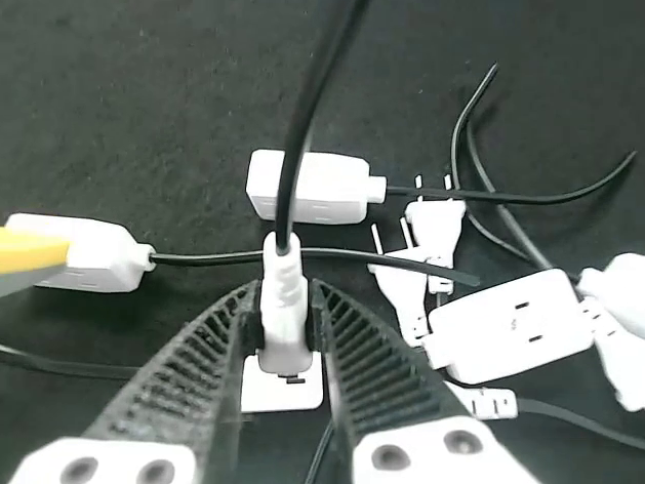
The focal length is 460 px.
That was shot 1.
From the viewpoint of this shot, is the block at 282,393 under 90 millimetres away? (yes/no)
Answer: no
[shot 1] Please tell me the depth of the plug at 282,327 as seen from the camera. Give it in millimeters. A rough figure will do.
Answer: 125
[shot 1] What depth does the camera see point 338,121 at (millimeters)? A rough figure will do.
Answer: 233
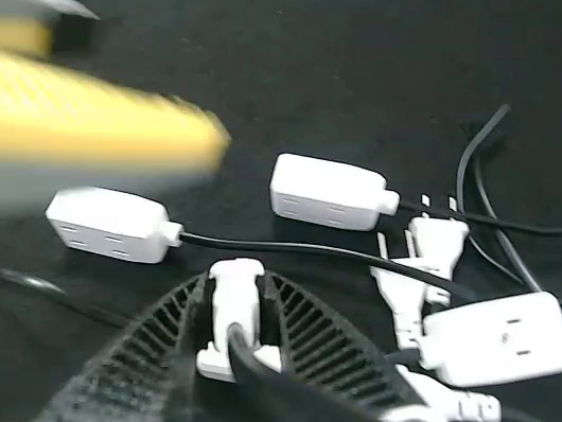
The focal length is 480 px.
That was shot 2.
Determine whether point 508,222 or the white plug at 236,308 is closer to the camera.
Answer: white plug at 236,308
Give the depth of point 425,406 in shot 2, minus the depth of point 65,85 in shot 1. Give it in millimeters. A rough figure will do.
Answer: -180
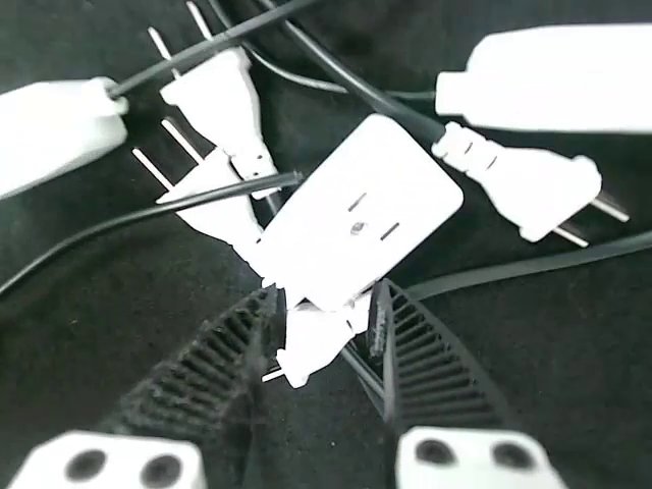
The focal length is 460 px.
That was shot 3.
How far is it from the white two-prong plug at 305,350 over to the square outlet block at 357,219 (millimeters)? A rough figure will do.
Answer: 42
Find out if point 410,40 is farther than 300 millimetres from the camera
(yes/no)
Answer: no
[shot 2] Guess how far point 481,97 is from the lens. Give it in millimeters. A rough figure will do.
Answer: 272
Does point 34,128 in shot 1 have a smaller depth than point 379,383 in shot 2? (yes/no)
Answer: no
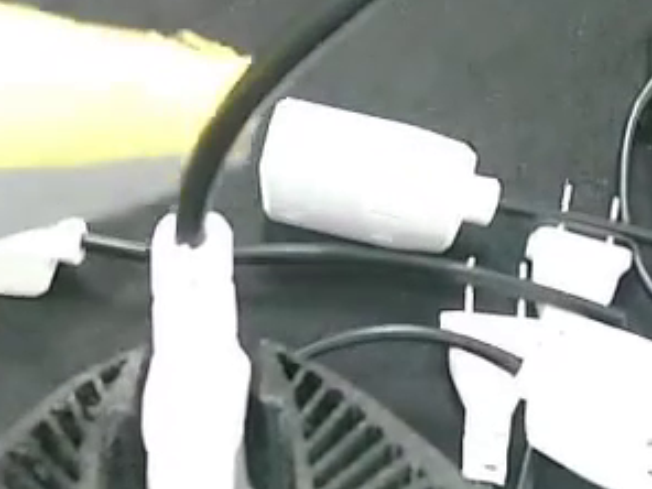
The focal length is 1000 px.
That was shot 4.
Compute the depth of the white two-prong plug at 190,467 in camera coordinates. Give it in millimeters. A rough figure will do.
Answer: 118
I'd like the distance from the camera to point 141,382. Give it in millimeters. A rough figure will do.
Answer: 122
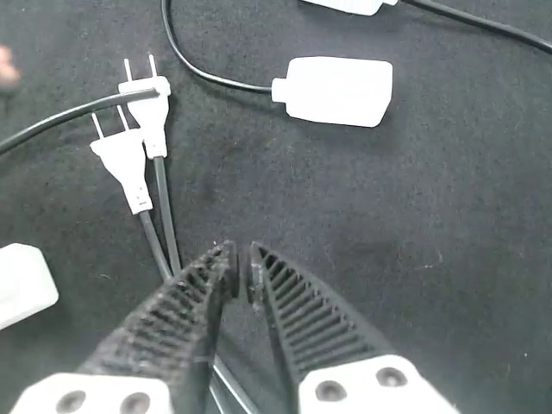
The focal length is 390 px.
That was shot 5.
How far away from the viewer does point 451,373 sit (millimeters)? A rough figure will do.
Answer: 176
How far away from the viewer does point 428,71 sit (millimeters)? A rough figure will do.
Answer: 207
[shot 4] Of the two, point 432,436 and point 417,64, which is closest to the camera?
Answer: point 432,436
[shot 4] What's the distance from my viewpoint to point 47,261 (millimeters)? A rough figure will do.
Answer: 228
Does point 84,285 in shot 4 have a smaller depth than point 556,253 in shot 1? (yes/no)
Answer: no
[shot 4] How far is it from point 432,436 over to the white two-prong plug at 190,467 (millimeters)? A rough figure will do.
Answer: 125
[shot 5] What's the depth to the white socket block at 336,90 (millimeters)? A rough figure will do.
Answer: 180
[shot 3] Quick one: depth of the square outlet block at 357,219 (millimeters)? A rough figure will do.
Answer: 113
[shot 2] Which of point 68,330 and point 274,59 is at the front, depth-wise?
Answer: point 68,330
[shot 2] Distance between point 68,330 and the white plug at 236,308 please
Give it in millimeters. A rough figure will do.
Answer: 119
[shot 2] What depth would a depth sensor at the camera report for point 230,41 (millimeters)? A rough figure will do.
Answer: 296
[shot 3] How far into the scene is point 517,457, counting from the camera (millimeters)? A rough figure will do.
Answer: 73
